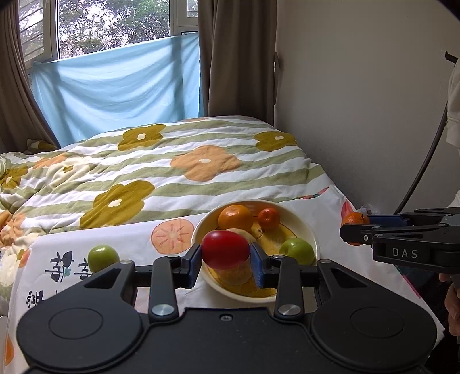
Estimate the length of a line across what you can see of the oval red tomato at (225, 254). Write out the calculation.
Actual size ≈ 2.7 cm
Endpoints: (225, 230), (225, 269)
Size in pixels = 269 - 230 = 39 px
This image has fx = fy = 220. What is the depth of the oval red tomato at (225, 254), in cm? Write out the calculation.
Depth = focal length × actual size / size in pixels = 220 × 2.7 / 39 = 15.2 cm
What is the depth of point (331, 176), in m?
1.04
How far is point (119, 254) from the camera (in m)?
0.34
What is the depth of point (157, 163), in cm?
90.3
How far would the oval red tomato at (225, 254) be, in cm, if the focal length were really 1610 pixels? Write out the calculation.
Depth = focal length × actual size / size in pixels = 1610 × 2.7 / 39 = 111.5 cm
